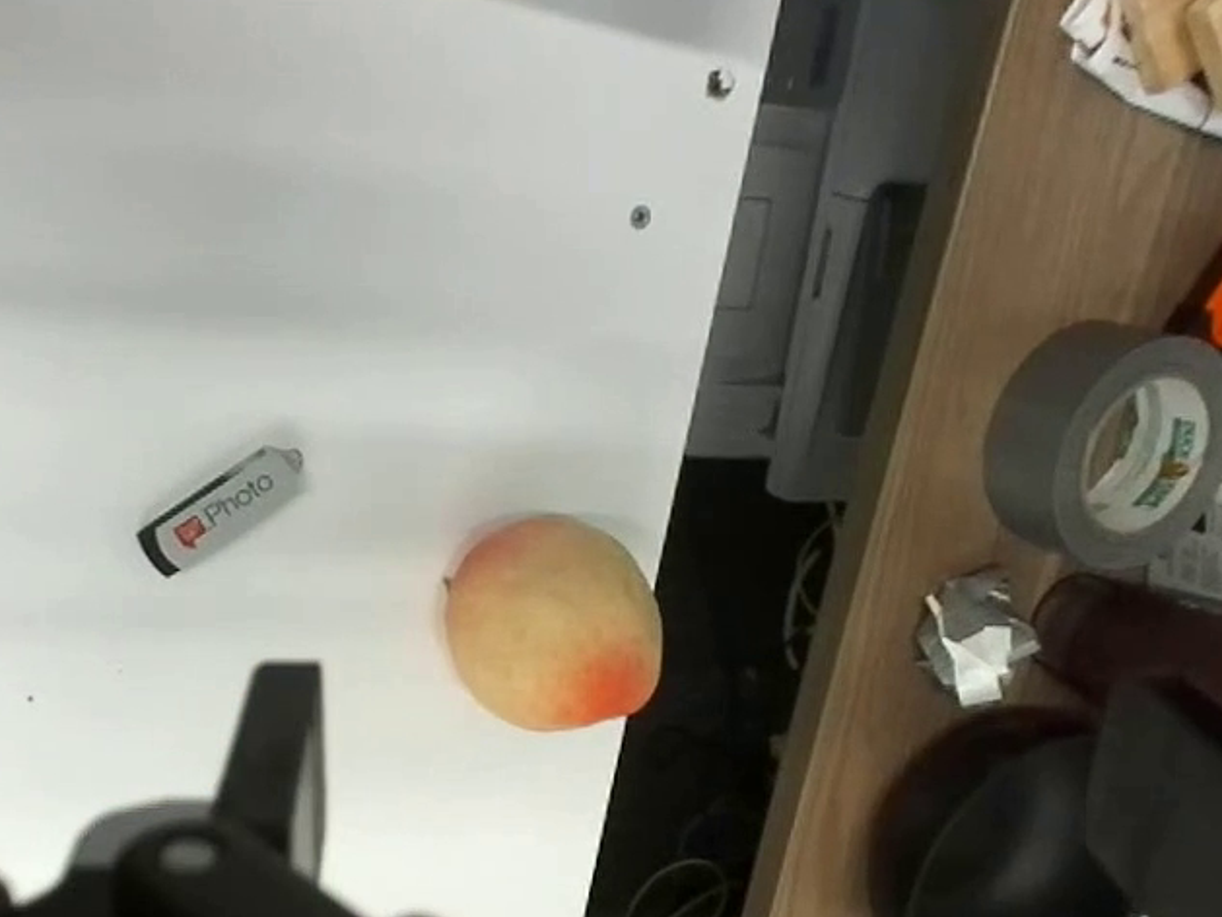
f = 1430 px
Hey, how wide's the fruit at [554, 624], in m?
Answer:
0.073 meters.
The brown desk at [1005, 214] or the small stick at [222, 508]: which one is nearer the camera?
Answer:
The small stick.
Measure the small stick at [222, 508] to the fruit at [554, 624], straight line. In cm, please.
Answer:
11.5 centimeters.
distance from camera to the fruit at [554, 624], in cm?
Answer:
46.7 centimeters.
